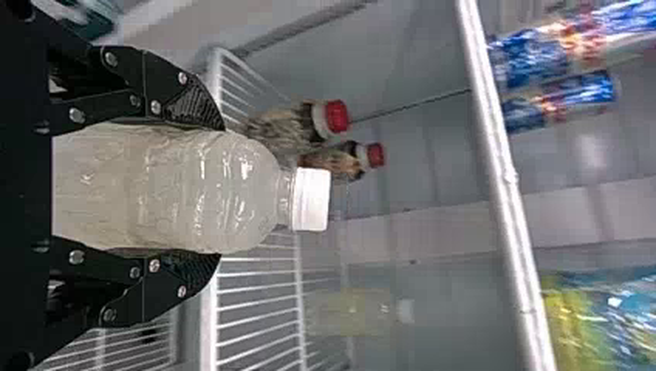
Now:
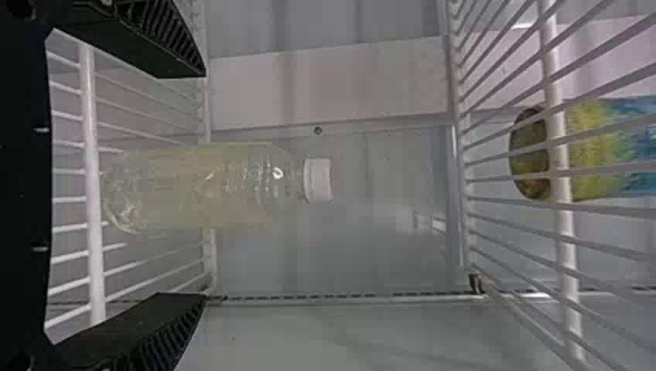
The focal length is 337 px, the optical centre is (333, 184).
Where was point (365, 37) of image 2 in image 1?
[439, 200]
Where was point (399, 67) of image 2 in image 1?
[462, 221]
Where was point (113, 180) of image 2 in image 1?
[308, 310]
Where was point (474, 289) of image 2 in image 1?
out of view
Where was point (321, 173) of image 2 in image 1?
[408, 309]
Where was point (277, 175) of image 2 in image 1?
[385, 310]
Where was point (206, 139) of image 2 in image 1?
[345, 271]
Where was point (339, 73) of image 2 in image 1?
[423, 227]
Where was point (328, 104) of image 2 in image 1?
[418, 247]
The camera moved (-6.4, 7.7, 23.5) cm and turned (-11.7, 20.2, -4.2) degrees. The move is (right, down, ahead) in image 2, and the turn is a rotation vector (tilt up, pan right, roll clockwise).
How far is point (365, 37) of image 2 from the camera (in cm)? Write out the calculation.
Same point in image 1: (439, 200)
Lens distortion: small
Corrected for the turn = (439, 200) rotated by (11.7, -20.2, 4.2) degrees = (318, 134)
Parallax in y = 134 − 37 = 97 px
Pixels from centre = 134 − 184 = -50 px
Depth = (focal length × move down − pixels from centre × move ahead) ÷ parallax = (337 × 7.7 − (-50) × 23.5) ÷ 97 = (2594.9 − (-1175)) ÷ 97 = 3769.9 ÷ 97 = 38.9 cm
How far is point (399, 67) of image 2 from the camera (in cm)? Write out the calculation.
Same point in image 1: (462, 221)
Lens distortion: small
Corrected for the turn = (462, 221) rotated by (11.7, -20.2, 4.2) degrees = (337, 156)
Parallax in y = 156 − 67 = 89 px
Pixels from centre = 156 − 184 = -28 px
Depth = (focal length × move down − pixels from centre × move ahead) ÷ parallax = (337 × 7.7 − (-28) × 23.5) ÷ 89 = (2594.9 − (-658)) ÷ 89 = 3252.9 ÷ 89 = 36.5 cm
